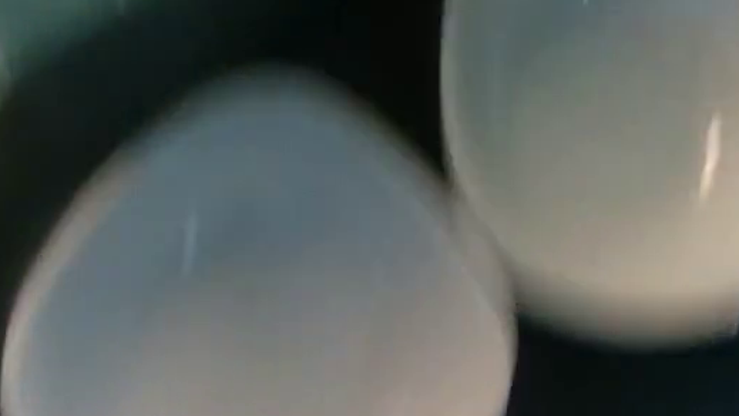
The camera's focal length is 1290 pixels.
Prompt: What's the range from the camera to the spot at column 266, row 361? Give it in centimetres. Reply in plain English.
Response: Its depth is about 37.7 centimetres.

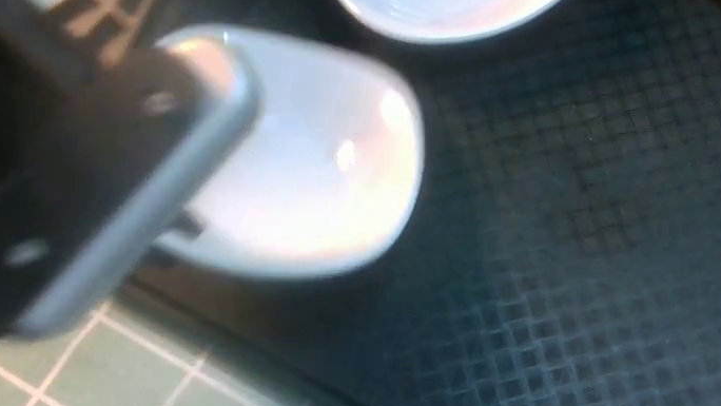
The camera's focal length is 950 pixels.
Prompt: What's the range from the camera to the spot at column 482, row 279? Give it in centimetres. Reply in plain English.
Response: Its depth is about 40.7 centimetres.

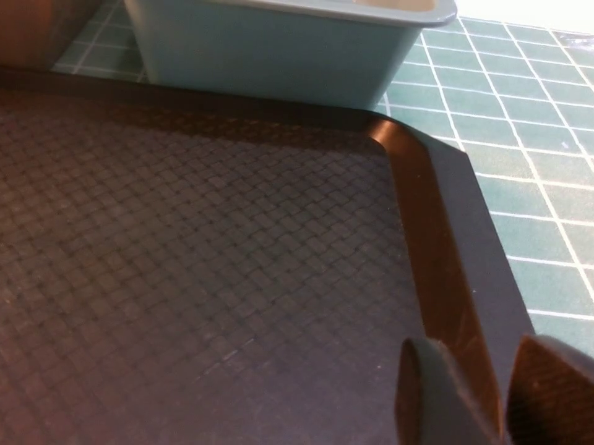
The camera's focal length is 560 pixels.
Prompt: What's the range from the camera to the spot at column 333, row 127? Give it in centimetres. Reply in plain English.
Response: Its depth is about 40.6 centimetres.

